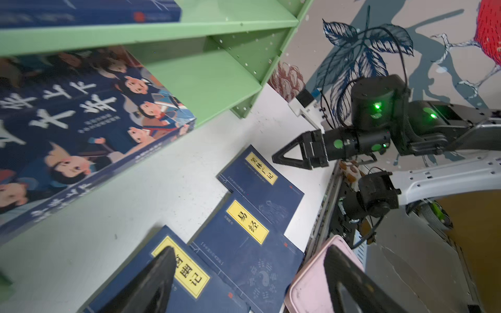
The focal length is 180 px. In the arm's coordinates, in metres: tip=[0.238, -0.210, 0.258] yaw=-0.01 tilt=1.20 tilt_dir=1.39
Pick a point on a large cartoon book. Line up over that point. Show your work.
Large cartoon book: at (89, 113)
Spot straight below the gripper: (182, 291)
Offset right in the picture ~ -0.151 m
Offset up in the picture ~ 0.135 m
Picture right, in the arm's axes = (cos(yaw), sin(yaw)) = (cos(-0.01), sin(-0.01)) = (1.000, -0.010)
Picture up, in the arm's axes = (-sin(yaw), cos(yaw)) = (0.010, 1.000)
Move = offset right * picture right + offset up * picture up = -0.151 * (1.000, -0.010) + 0.135 * (0.010, 1.000) = (-0.150, 0.137) m
Goal = tip + move = (0.238, -0.210) + (-0.150, 0.137) = (0.088, -0.073) m
Distance to move = sqrt((-0.150)**2 + 0.137**2) = 0.203 m
Lined up before the move (within 0.02 m)? 0.203 >= 0.02, so no
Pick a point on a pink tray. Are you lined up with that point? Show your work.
Pink tray: at (308, 297)
Spot straight below the gripper: (182, 291)
Offset right in the picture ~ 0.218 m
Offset up in the picture ~ -0.004 m
Picture right, in the arm's axes = (cos(yaw), sin(yaw)) = (cos(-0.01), sin(-0.01)) = (1.000, -0.010)
Picture up, in the arm's axes = (-sin(yaw), cos(yaw)) = (0.010, 1.000)
Move = offset right * picture right + offset up * picture up = 0.218 * (1.000, -0.010) + (-0.004) * (0.010, 1.000) = (0.218, -0.006) m
Goal = tip + move = (0.238, -0.210) + (0.218, -0.006) = (0.456, -0.216) m
Distance to move = sqrt(0.218**2 + (-0.006)**2) = 0.218 m
Lined up (within 0.02 m)? 0.218 >= 0.02, so no
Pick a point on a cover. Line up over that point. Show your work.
Cover: at (244, 249)
Spot straight below the gripper: (182, 291)
Offset right in the picture ~ 0.098 m
Offset up in the picture ~ 0.061 m
Picture right, in the arm's axes = (cos(yaw), sin(yaw)) = (cos(-0.01), sin(-0.01)) = (1.000, -0.010)
Picture up, in the arm's axes = (-sin(yaw), cos(yaw)) = (0.010, 1.000)
Move = offset right * picture right + offset up * picture up = 0.098 * (1.000, -0.010) + 0.061 * (0.010, 1.000) = (0.099, 0.060) m
Goal = tip + move = (0.238, -0.210) + (0.099, 0.060) = (0.337, -0.150) m
Distance to move = sqrt(0.099**2 + 0.060**2) = 0.116 m
Lined up before the move (within 0.02 m)? 0.116 >= 0.02, so no
